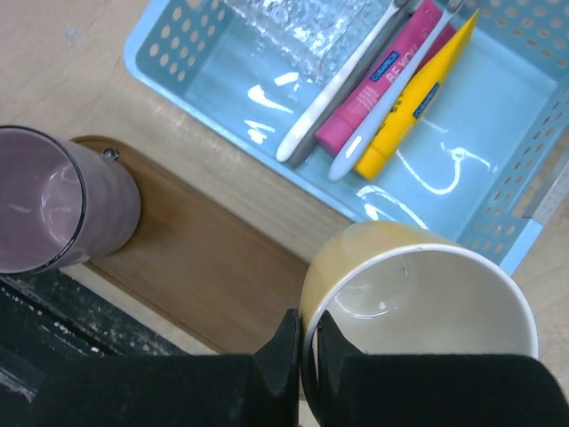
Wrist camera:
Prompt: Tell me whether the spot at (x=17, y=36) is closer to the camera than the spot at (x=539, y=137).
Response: No

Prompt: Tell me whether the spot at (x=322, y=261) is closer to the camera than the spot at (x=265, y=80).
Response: Yes

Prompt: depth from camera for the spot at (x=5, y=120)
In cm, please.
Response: 35.9 centimetres

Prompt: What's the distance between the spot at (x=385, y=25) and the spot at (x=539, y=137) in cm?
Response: 15.6 centimetres

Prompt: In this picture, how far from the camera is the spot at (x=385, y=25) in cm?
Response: 32.1 centimetres

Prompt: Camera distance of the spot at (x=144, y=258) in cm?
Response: 32.2 centimetres

